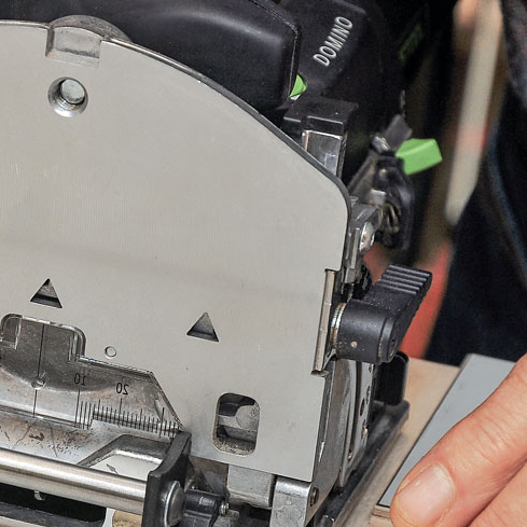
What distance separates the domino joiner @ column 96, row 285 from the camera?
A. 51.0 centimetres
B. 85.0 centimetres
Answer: A. 51.0 centimetres
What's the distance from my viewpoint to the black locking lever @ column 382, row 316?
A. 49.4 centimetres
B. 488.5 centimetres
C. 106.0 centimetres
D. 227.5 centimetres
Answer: A. 49.4 centimetres
